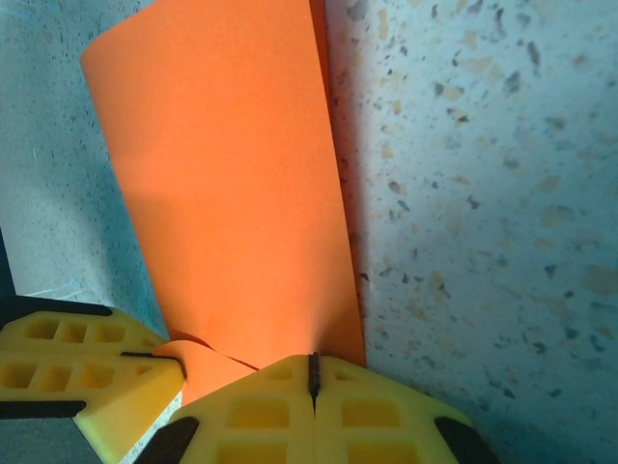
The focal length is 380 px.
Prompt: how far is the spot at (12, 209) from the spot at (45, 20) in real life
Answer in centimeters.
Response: About 31.0 centimeters.

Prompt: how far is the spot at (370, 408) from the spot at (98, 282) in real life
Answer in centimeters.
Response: About 21.3 centimeters.

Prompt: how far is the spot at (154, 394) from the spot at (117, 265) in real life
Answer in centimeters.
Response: About 8.2 centimeters.

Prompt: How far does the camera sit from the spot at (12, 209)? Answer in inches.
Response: About 16.7 inches.

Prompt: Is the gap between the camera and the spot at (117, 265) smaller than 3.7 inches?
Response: No.

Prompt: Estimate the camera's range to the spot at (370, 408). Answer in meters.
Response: About 0.070 meters.

